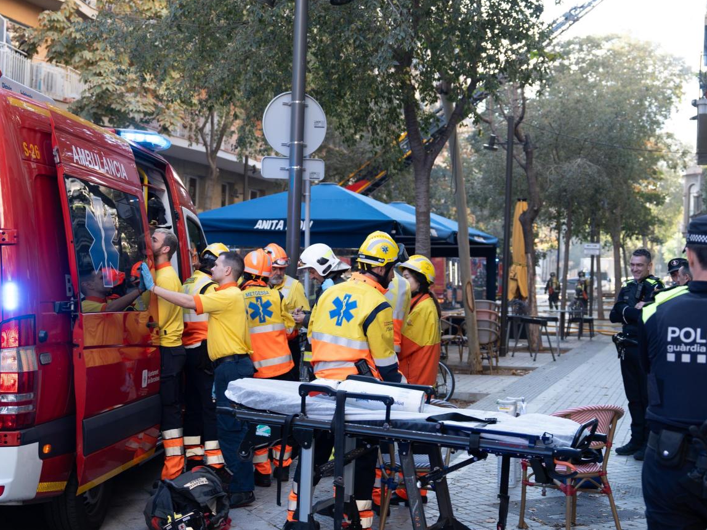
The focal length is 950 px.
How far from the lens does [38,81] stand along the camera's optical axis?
75.5 ft

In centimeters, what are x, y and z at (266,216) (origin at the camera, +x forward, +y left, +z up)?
(1372, 125, 70)

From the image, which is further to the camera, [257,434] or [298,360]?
[298,360]

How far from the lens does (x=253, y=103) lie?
43.1 ft

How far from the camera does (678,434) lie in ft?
11.9

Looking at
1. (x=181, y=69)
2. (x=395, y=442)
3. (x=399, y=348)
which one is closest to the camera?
(x=395, y=442)

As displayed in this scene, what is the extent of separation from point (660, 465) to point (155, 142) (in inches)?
207

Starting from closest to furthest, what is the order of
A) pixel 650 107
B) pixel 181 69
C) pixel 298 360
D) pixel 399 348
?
pixel 399 348
pixel 298 360
pixel 181 69
pixel 650 107

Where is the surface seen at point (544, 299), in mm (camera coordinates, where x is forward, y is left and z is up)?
(64513, -12833, -2320)

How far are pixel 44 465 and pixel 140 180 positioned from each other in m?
2.71

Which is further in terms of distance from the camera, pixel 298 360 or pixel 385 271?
pixel 298 360

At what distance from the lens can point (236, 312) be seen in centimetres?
686

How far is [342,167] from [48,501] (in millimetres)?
25831

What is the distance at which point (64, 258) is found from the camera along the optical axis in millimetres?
5291

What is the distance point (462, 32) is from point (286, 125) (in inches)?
154

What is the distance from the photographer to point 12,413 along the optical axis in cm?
478

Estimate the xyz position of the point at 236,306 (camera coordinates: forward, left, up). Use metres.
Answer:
(6.83, 0.84, -0.30)

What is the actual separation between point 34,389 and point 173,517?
1.33m

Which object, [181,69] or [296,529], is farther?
[181,69]

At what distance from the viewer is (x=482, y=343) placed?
623 inches

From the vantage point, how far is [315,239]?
1397 centimetres

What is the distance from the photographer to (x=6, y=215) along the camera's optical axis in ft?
15.8

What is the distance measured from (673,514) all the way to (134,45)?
1192 centimetres
